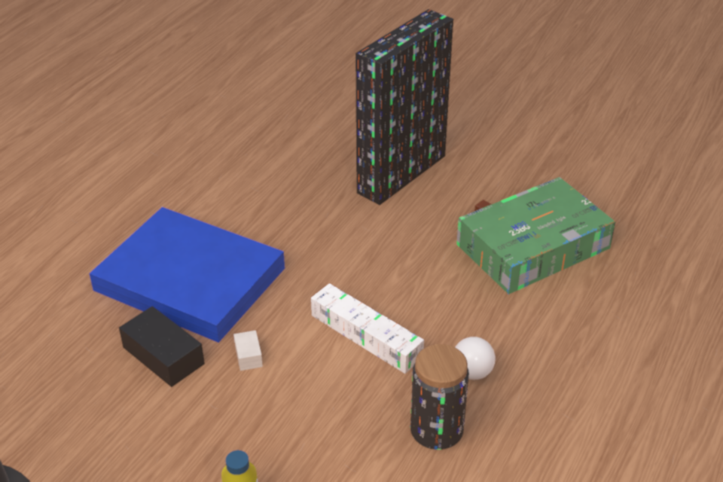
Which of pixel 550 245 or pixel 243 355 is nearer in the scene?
pixel 243 355

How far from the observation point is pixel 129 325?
161.2 cm

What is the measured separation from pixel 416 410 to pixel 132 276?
551 mm

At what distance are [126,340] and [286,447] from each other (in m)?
0.319

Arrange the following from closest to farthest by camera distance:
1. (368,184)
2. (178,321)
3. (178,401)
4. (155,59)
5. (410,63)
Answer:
(178,401), (178,321), (410,63), (368,184), (155,59)

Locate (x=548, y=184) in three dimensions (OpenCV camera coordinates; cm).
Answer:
(33.3, -10.1, 185.6)

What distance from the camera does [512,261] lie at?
5.574ft

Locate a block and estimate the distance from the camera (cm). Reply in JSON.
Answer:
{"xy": [248, 350], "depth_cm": 159.8}

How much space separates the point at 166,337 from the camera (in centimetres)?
159.2

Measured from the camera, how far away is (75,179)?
6.473 feet

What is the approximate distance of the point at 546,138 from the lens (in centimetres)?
207.2

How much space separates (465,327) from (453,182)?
383mm

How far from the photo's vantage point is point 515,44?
2352mm

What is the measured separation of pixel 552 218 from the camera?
178.2 cm

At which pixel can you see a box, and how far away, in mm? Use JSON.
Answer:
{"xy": [402, 105], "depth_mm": 1822}

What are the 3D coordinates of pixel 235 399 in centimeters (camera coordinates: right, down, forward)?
(-18.9, 23.7, 155.9)

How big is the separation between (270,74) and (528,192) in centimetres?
70.0

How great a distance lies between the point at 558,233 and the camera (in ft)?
5.753
